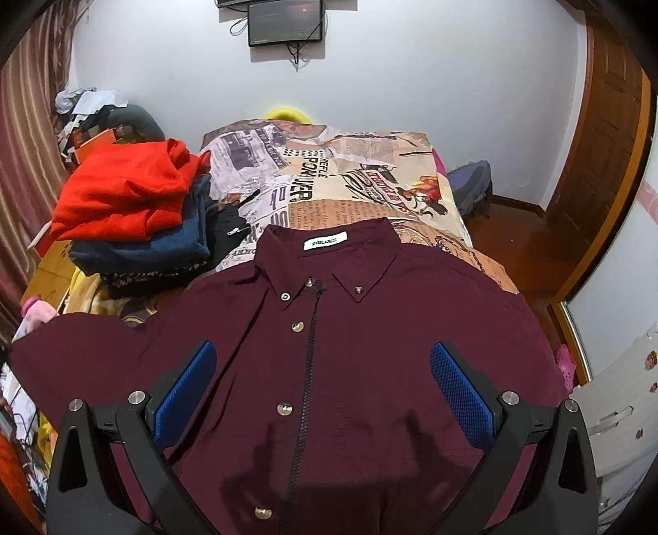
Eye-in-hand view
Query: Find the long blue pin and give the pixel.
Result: no long blue pin in this image
Query: Where in the image do you see the maroon shirt, and how far from the camera (in cm)?
Result: (350, 350), 23 centimeters
